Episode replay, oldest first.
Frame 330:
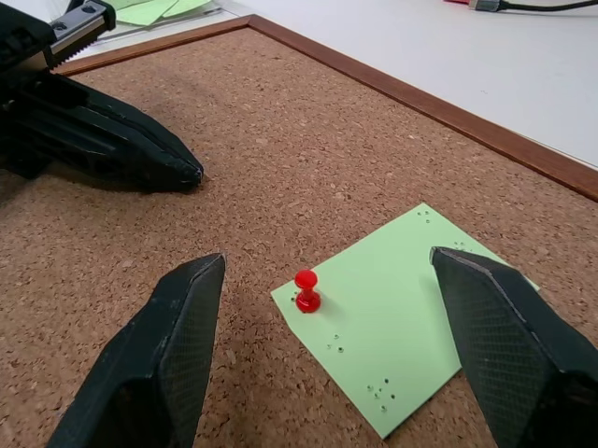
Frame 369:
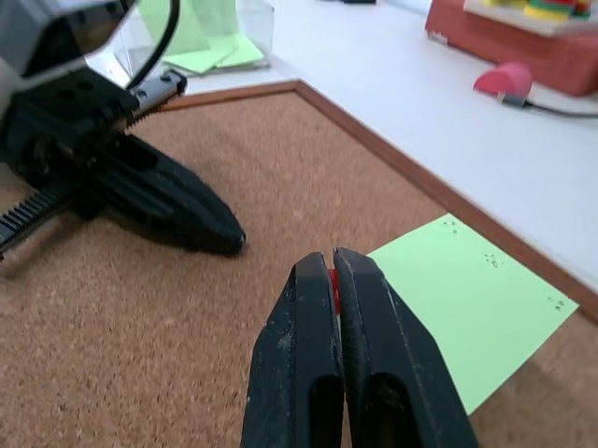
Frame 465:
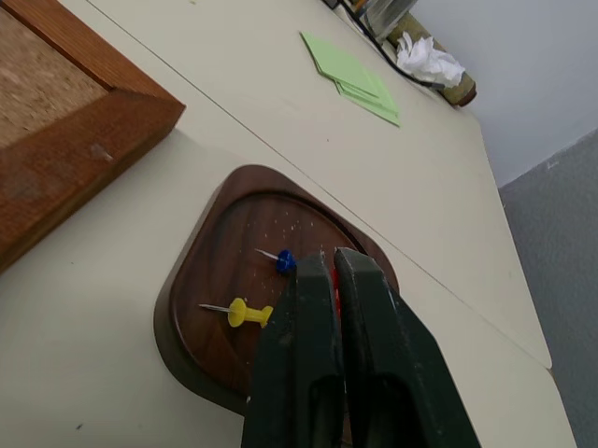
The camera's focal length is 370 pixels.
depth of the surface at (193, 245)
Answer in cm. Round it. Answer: Measured from the camera, the surface at (193, 245) is 12 centimetres away.
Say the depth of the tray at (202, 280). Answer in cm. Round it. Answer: The depth of the tray at (202, 280) is 11 centimetres.
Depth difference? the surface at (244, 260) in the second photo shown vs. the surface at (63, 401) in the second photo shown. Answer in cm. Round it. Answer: Taking the surface at (63, 401) in the second photo shown as the reference, the surface at (244, 260) in the second photo shown is farther away by 5 centimetres.
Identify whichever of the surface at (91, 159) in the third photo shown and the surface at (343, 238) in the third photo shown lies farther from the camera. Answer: Comparing the surface at (343, 238) in the third photo shown and the surface at (91, 159) in the third photo shown, the more distant object is the surface at (343, 238) in the third photo shown.
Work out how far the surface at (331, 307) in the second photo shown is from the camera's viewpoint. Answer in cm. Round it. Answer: The surface at (331, 307) in the second photo shown lies at roughly 7 centimetres from the camera.
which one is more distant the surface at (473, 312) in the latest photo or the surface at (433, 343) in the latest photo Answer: From the camera's viewpoint, the farther of the surface at (473, 312) in the latest photo and the surface at (433, 343) in the latest photo is the surface at (473, 312) in the latest photo.
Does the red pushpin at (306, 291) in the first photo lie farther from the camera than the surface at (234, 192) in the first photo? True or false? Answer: false
